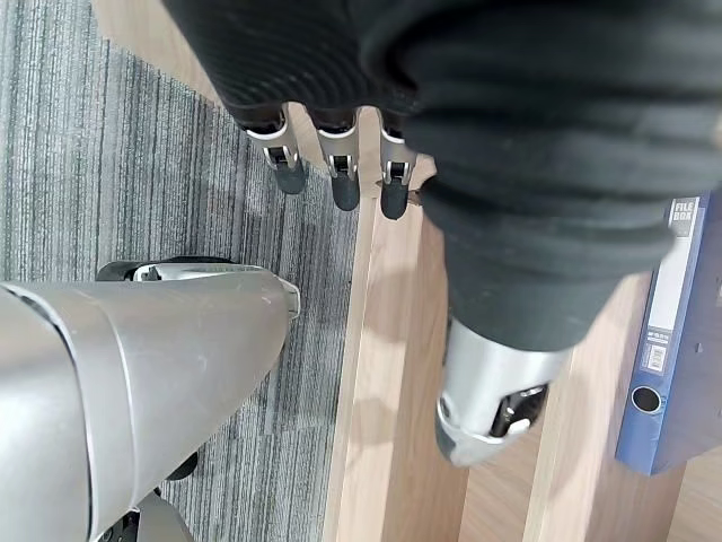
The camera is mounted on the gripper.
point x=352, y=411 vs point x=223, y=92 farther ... Point x=352, y=411
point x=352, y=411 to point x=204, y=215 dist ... 43.0cm
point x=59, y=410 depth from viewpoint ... 9.7cm
